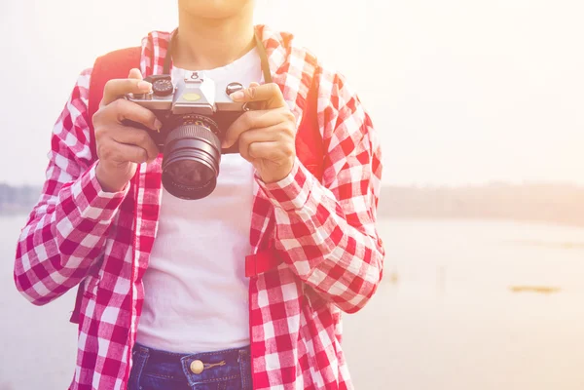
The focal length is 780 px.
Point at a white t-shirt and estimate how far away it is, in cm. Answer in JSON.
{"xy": [204, 253], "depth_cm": 94.8}
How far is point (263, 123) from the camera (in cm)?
87.3
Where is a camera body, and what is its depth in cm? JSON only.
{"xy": [190, 130], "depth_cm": 84.9}
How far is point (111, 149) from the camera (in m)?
0.879
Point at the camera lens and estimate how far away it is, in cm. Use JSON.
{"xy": [192, 160], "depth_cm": 81.7}
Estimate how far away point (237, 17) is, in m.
1.028
